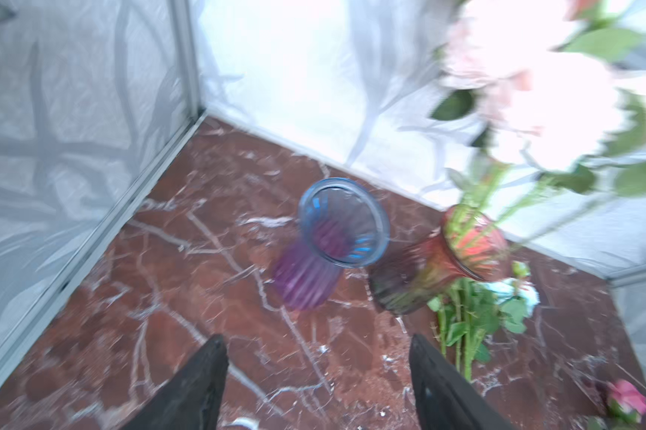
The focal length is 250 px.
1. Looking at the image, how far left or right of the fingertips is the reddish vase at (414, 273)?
15.2 cm to the right
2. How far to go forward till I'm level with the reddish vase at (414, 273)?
About 23.7 cm
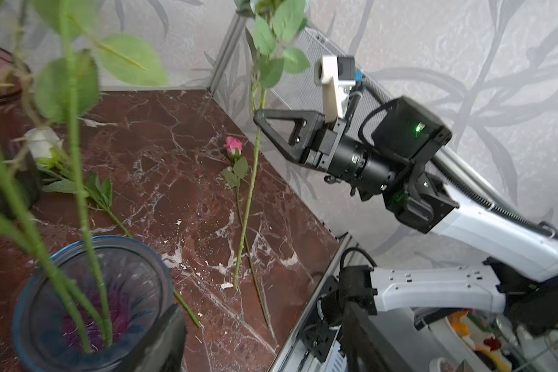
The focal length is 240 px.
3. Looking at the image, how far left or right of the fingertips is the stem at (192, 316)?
12.0 cm to the left
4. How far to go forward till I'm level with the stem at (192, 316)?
About 21.1 cm
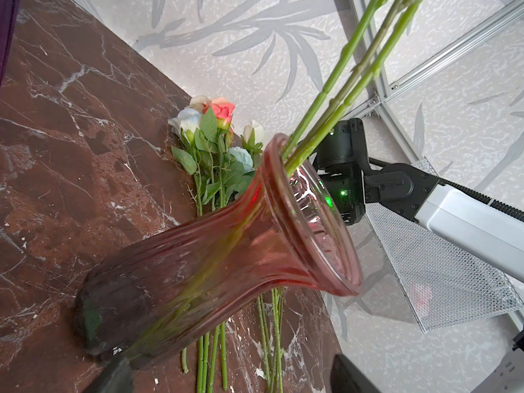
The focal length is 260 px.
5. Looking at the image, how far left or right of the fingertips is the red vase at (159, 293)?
4.8 cm to the left
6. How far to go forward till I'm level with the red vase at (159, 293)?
About 8.3 cm
